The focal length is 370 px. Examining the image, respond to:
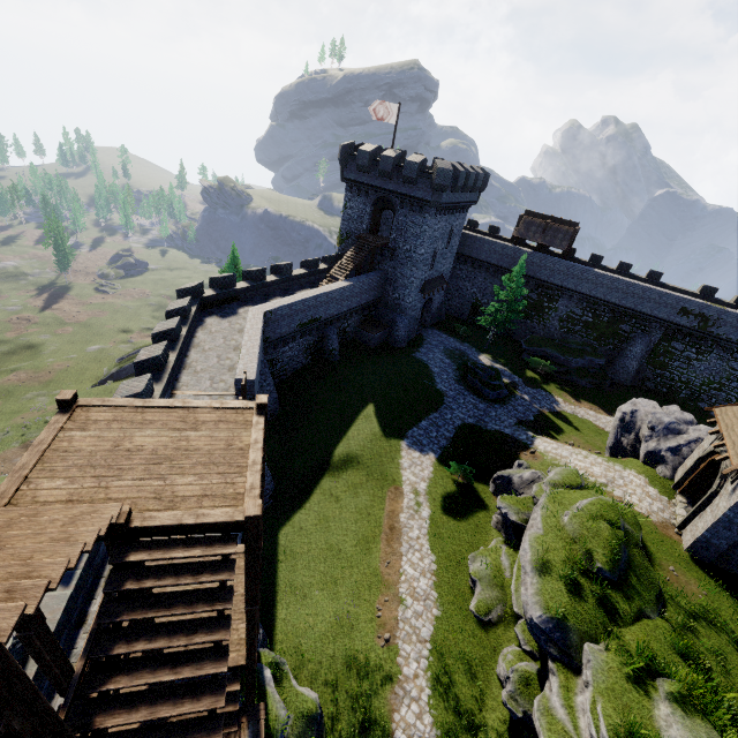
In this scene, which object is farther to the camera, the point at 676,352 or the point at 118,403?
the point at 676,352

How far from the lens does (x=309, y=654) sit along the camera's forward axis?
1580cm

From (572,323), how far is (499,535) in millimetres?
31215

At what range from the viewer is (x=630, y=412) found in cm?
2516

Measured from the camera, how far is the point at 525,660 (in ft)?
48.3

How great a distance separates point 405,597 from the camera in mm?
17406

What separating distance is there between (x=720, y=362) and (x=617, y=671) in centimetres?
3802

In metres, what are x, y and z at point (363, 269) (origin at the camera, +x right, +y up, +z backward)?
(-0.55, 10.60, -39.22)

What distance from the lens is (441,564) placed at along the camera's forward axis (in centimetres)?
1905

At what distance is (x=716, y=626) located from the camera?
1457 centimetres

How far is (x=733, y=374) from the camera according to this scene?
36.5 m

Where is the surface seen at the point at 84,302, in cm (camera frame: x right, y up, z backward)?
(-6124, 1429, -7950)

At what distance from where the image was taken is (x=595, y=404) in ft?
118

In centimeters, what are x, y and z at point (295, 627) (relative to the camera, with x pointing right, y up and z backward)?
(-334, -1181, -1683)

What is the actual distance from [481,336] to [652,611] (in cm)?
3382

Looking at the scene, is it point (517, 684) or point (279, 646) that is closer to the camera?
point (517, 684)

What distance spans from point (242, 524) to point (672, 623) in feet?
58.1

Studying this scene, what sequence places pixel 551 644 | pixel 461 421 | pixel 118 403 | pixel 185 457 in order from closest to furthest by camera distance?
pixel 185 457 < pixel 118 403 < pixel 551 644 < pixel 461 421

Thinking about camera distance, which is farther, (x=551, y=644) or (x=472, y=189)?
(x=472, y=189)

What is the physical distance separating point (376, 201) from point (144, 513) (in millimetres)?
35819

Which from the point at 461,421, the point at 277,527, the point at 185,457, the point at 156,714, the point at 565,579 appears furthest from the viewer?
the point at 461,421

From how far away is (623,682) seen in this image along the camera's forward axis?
38.5ft

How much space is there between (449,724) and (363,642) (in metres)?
4.17
